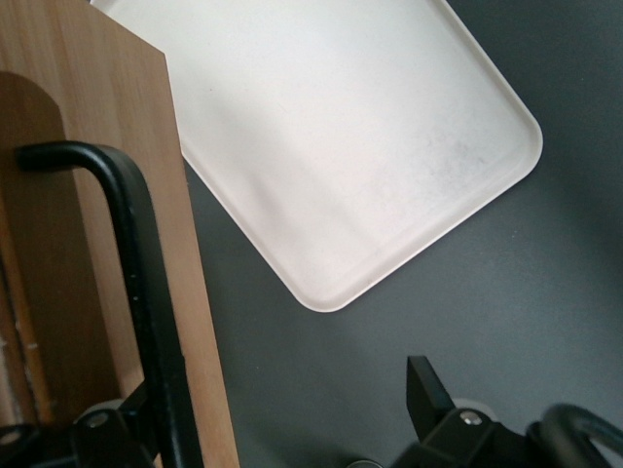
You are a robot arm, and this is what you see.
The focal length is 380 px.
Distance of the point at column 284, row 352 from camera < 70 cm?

yes

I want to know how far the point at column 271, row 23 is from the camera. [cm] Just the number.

35.0

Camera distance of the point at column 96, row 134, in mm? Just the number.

143

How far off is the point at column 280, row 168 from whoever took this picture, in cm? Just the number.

37.0

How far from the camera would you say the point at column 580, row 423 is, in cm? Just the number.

9.8

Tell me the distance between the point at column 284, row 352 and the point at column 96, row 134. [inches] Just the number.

12.2

